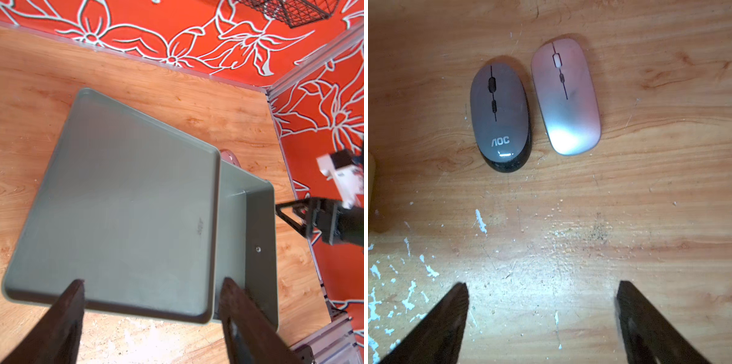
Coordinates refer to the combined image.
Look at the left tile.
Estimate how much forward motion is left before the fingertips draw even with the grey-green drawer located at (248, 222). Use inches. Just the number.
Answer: 8.9
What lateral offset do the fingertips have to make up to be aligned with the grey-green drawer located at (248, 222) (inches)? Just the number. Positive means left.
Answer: -6.6
